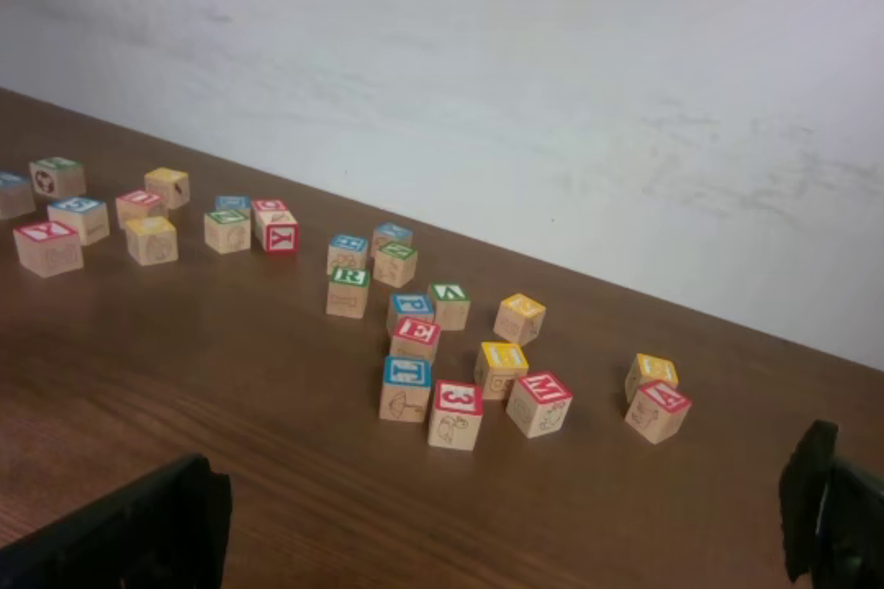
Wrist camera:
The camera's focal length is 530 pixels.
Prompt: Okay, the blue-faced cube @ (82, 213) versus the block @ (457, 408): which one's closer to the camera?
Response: the block

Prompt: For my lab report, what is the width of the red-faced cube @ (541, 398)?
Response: 39 millimetres

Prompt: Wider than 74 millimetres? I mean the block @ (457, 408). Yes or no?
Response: no

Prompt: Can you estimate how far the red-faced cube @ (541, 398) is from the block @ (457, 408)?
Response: 61 millimetres

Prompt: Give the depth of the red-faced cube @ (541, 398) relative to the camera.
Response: 356 millimetres

